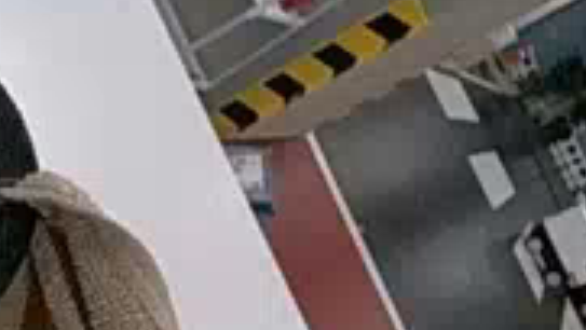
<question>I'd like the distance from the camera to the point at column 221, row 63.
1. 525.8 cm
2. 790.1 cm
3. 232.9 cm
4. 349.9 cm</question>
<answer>3.</answer>
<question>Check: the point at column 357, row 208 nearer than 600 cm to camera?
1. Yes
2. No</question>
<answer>1.</answer>
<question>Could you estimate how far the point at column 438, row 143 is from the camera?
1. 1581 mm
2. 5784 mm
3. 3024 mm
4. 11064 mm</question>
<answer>2.</answer>
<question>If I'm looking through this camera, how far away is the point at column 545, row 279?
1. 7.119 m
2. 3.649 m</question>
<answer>1.</answer>
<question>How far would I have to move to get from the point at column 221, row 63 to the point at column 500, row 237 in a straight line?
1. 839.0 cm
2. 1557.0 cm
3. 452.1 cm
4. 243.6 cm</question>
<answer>3.</answer>
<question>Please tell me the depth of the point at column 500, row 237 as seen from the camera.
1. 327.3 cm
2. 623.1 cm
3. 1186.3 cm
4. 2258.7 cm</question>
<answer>2.</answer>
